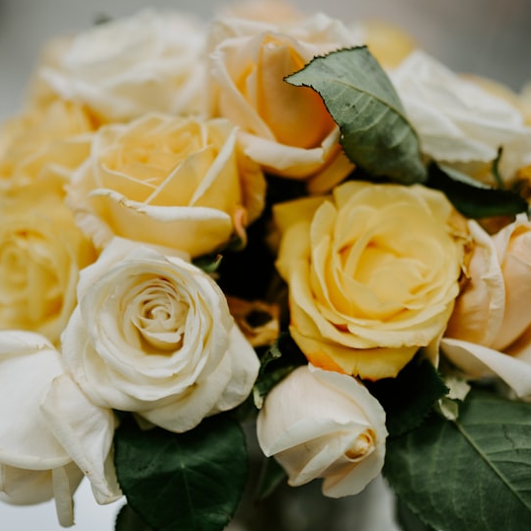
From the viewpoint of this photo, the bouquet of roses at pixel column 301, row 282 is 41 cm away.
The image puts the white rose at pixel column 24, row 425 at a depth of 40 cm.
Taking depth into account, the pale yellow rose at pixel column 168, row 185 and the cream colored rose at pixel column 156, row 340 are 5 cm apart.
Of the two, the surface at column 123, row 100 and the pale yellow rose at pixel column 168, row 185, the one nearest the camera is the pale yellow rose at pixel column 168, row 185.
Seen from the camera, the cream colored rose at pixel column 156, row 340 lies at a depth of 40 cm.
